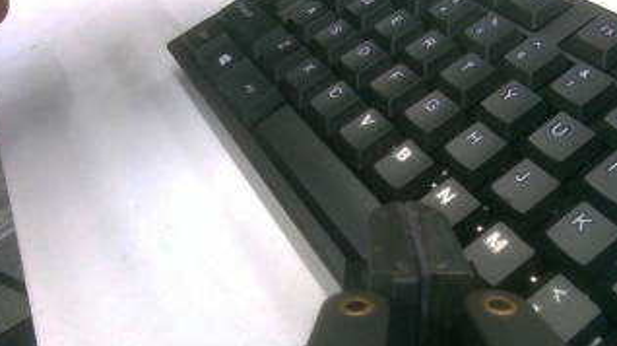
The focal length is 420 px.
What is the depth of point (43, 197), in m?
0.173
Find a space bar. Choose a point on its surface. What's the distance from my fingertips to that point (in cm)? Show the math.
Where the fingertips would meet: pixel (399, 232), depth ≈ 11.2 cm
Space bar: pixel (307, 158), depth ≈ 13.5 cm
Forward = object depth - fingertip depth = 13.5 - 11.2 = 2.3 cm
Right of the fingertips ≈ -2.8 cm
Down from the fingertips ≈ -2.2 cm
Straight-line distance = √(forward² + right² + down²) = √(2.3² + (-2.8)² + (-2.2)²) = 4.2 cm
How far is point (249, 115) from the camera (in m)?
0.151
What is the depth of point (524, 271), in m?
0.102
